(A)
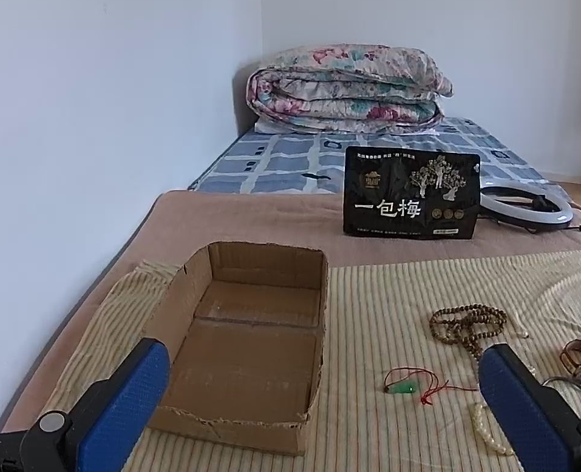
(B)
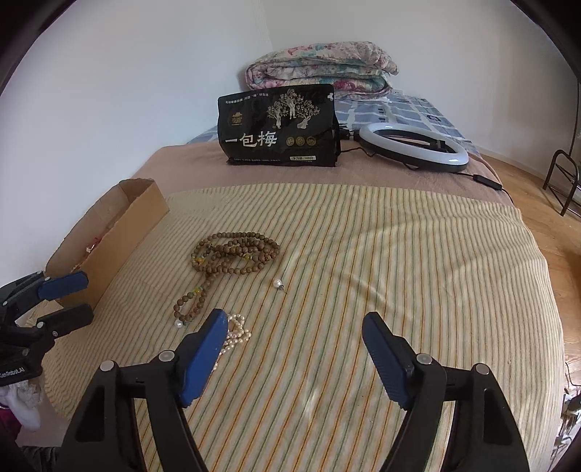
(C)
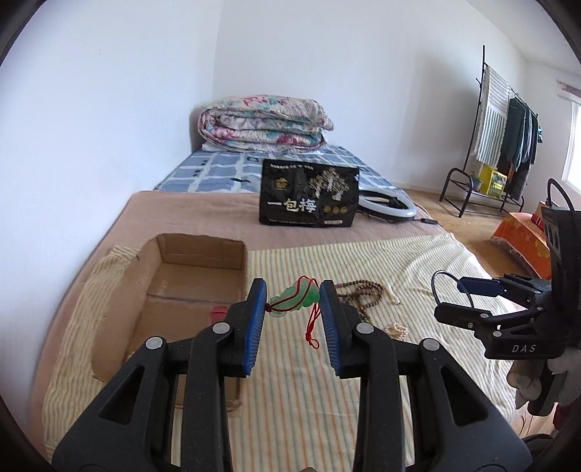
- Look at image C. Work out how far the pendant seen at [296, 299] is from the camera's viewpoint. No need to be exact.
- 122 millimeters
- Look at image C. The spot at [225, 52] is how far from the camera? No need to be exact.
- 1177 millimeters
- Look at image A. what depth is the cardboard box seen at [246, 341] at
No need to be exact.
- 416 millimeters
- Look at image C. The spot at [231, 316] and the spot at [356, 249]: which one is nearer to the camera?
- the spot at [231, 316]
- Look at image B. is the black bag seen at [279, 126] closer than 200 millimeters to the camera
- no
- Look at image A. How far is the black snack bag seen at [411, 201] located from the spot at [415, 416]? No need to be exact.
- 375 millimeters
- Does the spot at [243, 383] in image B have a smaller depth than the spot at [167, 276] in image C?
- yes
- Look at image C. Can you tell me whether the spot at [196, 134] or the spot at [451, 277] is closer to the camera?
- the spot at [451, 277]
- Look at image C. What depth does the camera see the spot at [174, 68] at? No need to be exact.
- 646 millimeters
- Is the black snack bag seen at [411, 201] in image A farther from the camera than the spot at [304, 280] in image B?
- yes
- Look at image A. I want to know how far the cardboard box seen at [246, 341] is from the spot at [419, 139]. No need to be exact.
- 1076 millimeters
